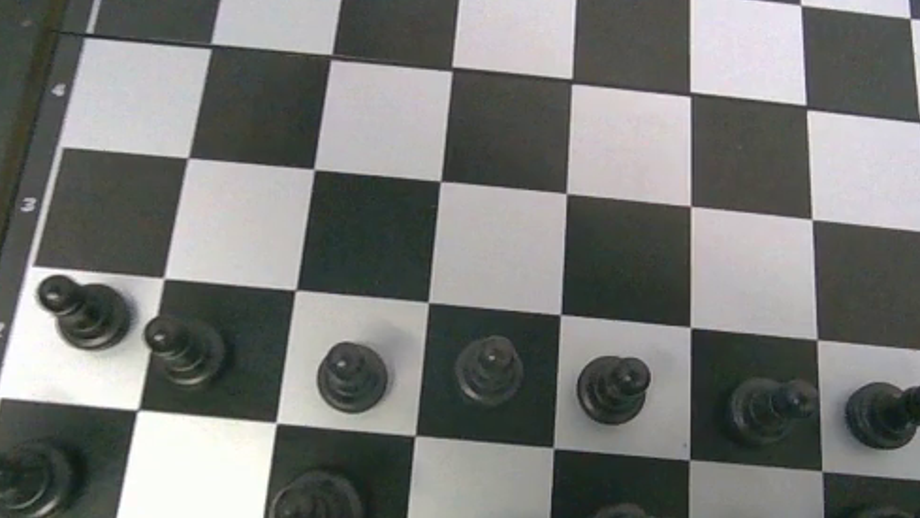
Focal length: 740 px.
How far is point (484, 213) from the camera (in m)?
0.181
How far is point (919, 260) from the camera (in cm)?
18.4
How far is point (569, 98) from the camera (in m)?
0.191
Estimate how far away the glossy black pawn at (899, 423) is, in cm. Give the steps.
Real size ≈ 1.3 cm
Edge pixels: (899, 388), (899, 447)
Size in the image = 447 - 388 = 59 px
Depth = focal length * real size / size in the image = 740 * 1.3 / 59 = 16.3 cm
